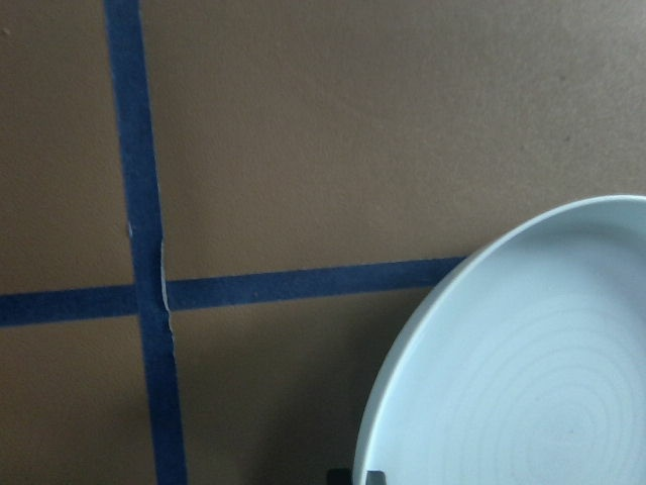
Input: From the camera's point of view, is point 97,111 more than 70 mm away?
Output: yes
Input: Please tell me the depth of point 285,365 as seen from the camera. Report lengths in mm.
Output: 174 mm
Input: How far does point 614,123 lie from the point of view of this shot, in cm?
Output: 19.0 cm
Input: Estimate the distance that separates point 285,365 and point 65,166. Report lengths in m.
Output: 0.099 m
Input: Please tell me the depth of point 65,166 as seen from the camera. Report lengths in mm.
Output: 151 mm
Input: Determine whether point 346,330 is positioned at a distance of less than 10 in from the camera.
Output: yes
